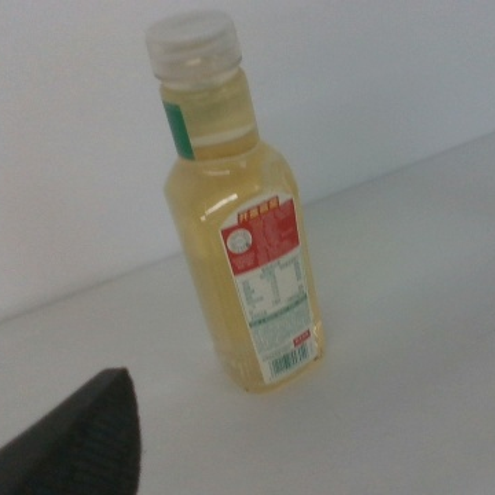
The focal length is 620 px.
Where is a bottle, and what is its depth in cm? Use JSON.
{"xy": [231, 186], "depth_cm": 29.7}
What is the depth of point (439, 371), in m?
0.366
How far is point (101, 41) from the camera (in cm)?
42.2
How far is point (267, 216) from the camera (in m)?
0.310
